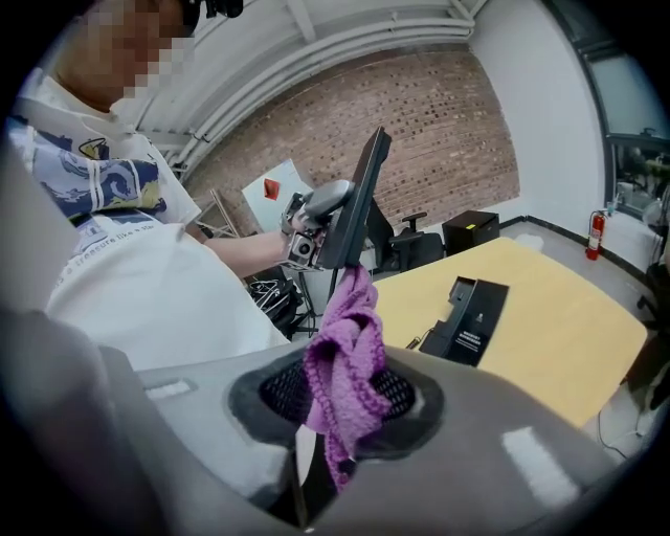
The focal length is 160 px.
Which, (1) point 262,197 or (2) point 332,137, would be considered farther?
(2) point 332,137

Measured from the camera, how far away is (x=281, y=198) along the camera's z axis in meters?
1.140

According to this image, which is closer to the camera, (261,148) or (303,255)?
(303,255)

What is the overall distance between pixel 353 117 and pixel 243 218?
1.768 metres

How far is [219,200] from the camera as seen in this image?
1.703 meters

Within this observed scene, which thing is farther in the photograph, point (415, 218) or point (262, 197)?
point (415, 218)

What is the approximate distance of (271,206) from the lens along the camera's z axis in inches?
46.03

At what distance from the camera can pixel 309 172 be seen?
61.29 inches

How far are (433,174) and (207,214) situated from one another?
292.7 cm

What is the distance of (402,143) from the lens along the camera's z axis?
4.376ft

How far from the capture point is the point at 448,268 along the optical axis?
18.86 inches

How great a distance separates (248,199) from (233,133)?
1.204m

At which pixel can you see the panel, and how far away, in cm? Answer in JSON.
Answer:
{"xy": [360, 198], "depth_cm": 14.7}

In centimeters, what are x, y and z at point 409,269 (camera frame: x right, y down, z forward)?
(49.9, 3.0, 110.1)

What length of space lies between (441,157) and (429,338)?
189.5 cm

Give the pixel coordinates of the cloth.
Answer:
(345,362)

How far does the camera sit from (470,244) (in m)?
1.074

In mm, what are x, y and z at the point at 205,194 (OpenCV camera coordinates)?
(-1918, -1011, 1735)

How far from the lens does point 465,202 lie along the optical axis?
1495 mm
